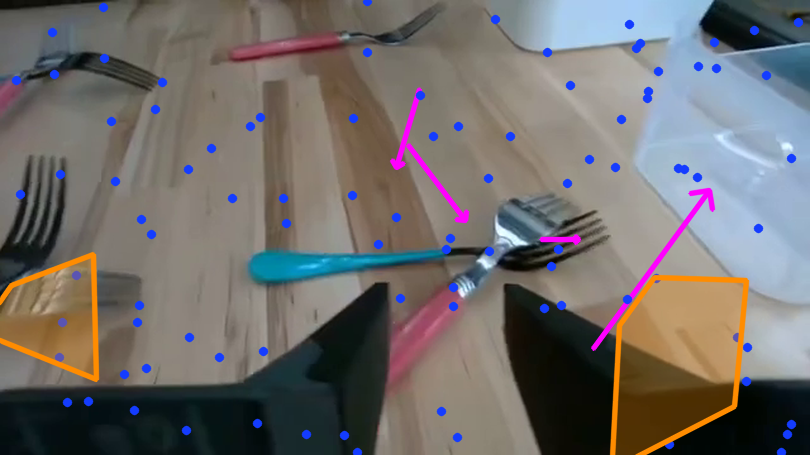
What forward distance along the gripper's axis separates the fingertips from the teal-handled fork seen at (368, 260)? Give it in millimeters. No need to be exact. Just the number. 91
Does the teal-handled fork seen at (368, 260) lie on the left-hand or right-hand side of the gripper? left
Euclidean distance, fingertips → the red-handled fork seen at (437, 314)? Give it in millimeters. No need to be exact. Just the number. 71
